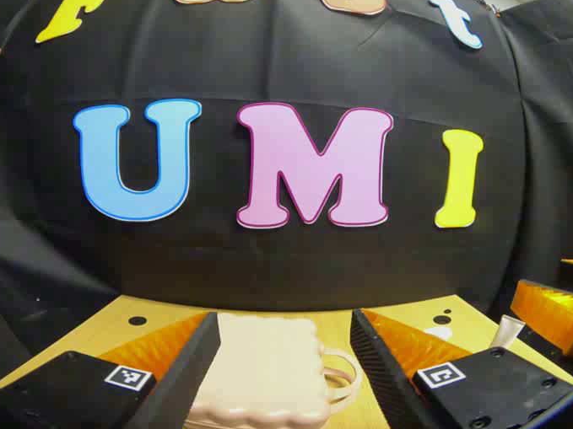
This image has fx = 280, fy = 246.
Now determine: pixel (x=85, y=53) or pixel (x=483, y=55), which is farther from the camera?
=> Pixel (x=483, y=55).
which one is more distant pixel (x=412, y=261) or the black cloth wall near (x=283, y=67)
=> Pixel (x=412, y=261).
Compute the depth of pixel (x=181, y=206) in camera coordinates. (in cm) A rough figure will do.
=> 60 cm.
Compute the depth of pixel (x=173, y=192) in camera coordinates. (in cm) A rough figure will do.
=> 58 cm.
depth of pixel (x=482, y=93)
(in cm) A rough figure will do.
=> 61 cm.
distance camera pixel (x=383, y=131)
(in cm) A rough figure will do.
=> 60 cm.
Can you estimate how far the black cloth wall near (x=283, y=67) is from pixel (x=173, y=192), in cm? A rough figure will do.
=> 43 cm.
